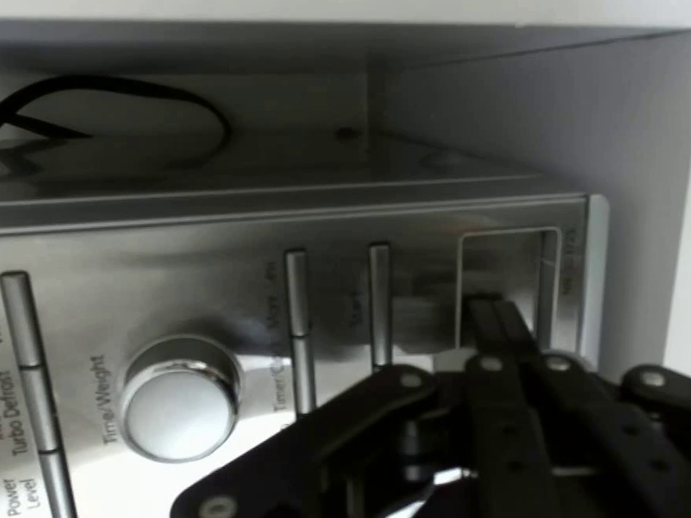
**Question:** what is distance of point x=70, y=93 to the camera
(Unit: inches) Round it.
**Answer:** 17

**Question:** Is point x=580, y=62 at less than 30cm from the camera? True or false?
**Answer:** true

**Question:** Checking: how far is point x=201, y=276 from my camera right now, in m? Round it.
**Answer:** 0.14

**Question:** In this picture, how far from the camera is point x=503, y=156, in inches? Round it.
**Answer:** 10

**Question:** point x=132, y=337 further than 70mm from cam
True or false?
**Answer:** true

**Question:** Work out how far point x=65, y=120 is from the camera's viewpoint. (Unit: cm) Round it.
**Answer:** 43

